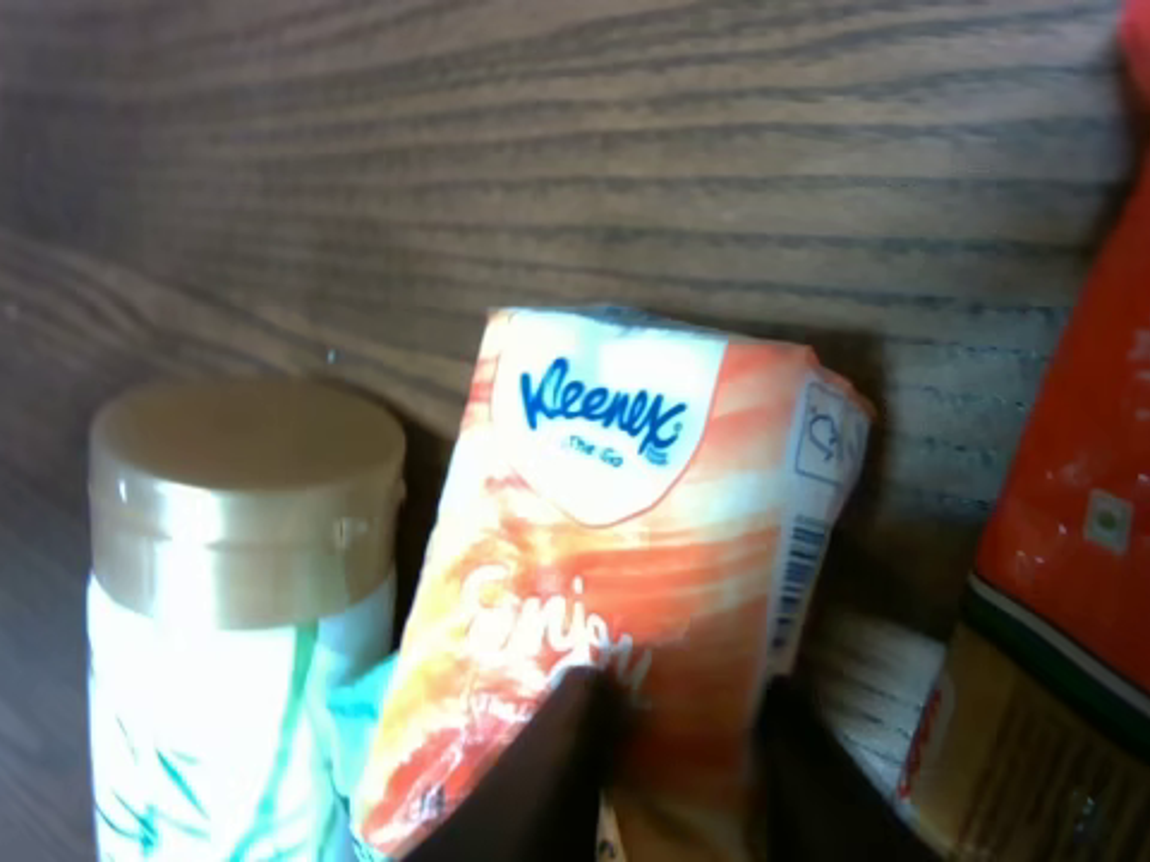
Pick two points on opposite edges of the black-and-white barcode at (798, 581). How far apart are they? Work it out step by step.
Real size ≈ 1.4 cm
Edges: (786, 642), (812, 521)
Size in pixels = √((812 - 786)² + (642 - 521)²) = 124 px
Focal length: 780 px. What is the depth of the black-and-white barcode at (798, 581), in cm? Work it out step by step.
Depth = focal length × real size / size in pixels = 780 × 1.4 / 124 = 8.8 cm
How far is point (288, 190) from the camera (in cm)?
16.6
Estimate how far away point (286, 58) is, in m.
0.16
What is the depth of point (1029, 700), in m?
0.07
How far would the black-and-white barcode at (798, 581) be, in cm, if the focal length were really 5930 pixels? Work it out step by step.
Depth = focal length × real size / size in pixels = 5930 × 1.4 / 124 = 67.0 cm
